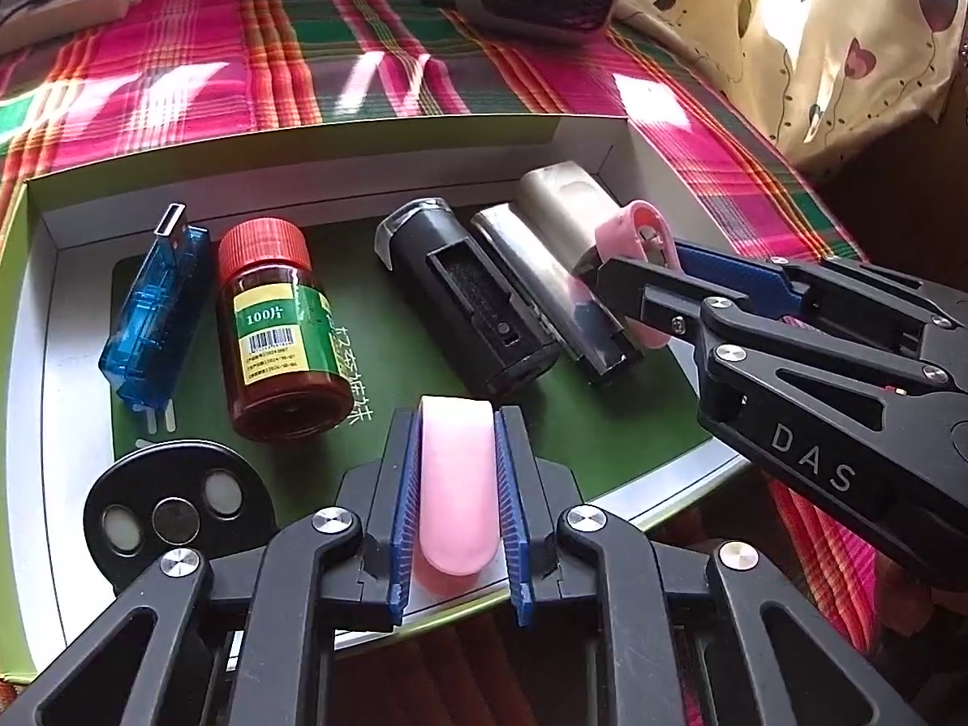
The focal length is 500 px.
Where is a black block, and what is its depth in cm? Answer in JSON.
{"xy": [462, 302], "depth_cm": 14.1}
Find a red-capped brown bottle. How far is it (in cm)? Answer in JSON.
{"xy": [280, 327], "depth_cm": 11.3}
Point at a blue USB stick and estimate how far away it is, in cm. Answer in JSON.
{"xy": [156, 307], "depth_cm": 11.9}
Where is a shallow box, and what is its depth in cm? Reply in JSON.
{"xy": [324, 130], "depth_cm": 15.7}
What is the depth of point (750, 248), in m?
0.231
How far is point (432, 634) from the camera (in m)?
0.106
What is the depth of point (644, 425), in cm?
15.5
